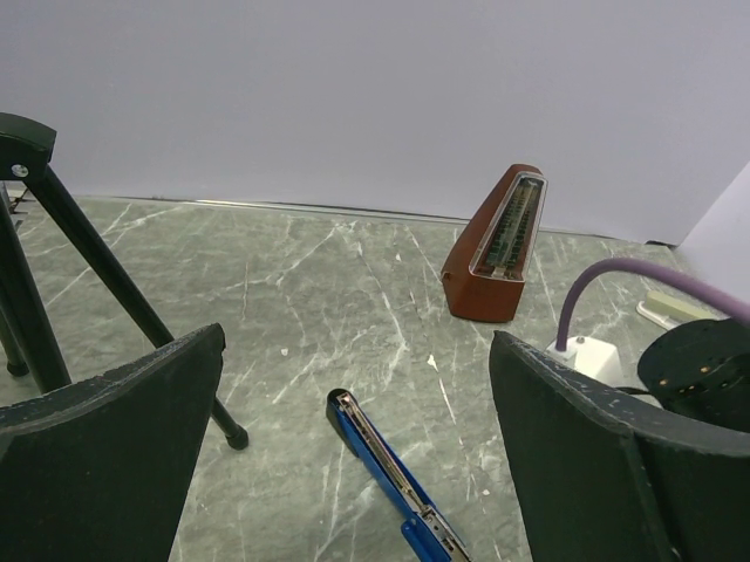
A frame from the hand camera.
**How broad is the brown metronome in centimeters?**
9.7

**Is the brown metronome or the tripod the nearer one?**
tripod

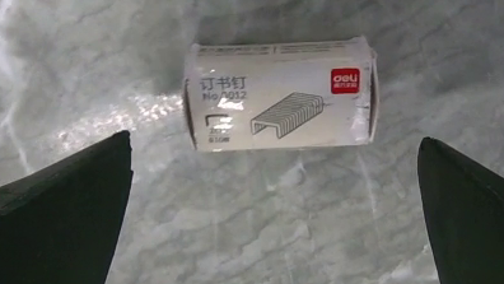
**How broad is the box in centimeters?**
3.2

